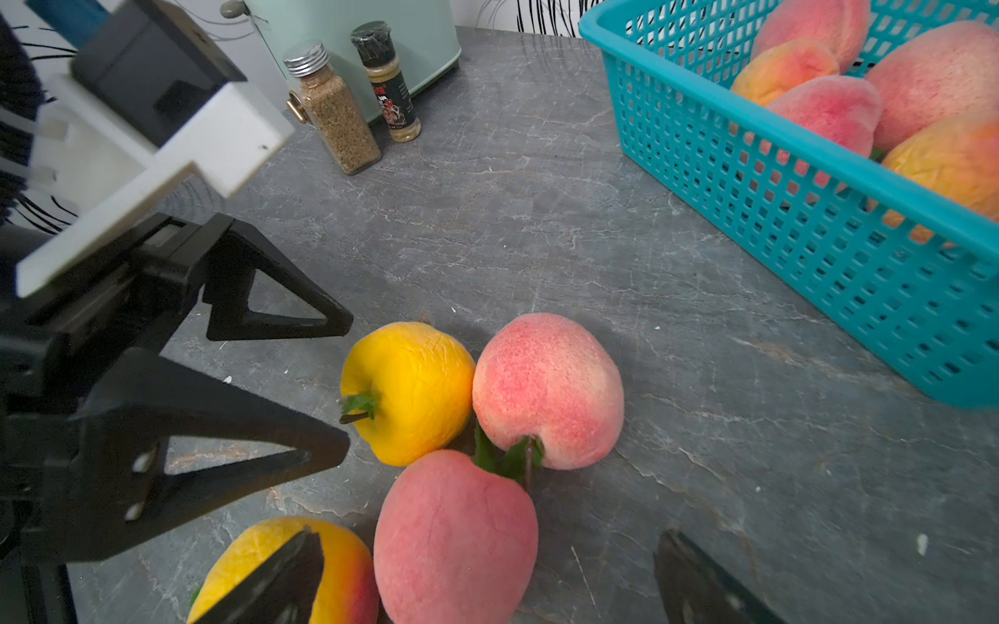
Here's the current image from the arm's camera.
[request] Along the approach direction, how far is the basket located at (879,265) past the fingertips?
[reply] 9.6 cm
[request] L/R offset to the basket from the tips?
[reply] right 18.5 cm
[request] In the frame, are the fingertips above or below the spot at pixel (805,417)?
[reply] below
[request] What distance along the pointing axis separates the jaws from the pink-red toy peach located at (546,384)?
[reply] 6.5 cm
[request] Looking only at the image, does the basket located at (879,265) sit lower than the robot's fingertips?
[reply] no
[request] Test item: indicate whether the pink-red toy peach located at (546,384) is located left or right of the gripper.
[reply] right
